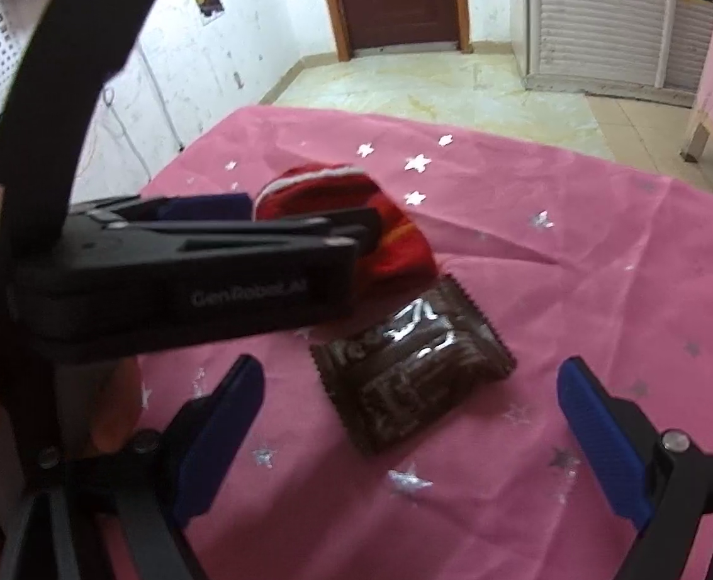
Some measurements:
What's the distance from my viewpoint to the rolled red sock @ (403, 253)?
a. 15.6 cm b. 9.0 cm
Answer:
a. 15.6 cm
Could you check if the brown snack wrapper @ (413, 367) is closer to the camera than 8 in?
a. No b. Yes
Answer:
b. Yes
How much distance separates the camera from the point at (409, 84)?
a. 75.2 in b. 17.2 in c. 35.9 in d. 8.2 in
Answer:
a. 75.2 in
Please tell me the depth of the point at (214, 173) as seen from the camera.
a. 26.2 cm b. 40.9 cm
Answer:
a. 26.2 cm
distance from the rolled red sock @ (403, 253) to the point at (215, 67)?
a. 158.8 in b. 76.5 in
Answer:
b. 76.5 in
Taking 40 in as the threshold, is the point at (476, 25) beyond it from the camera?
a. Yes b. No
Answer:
a. Yes
